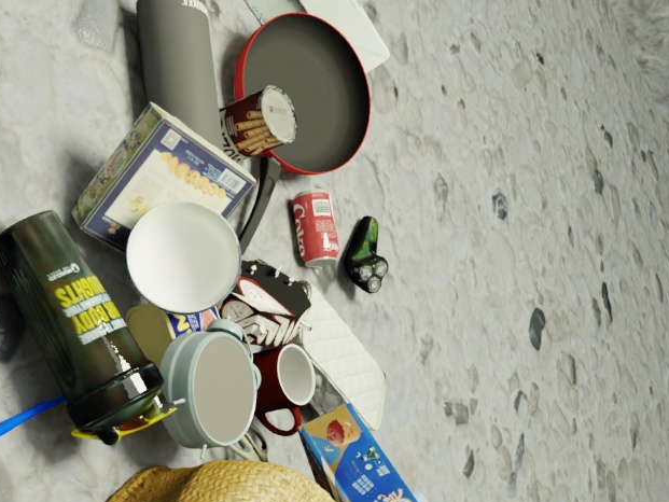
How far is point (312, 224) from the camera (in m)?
1.311
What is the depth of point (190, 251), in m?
0.994
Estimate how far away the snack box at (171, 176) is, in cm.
104.2
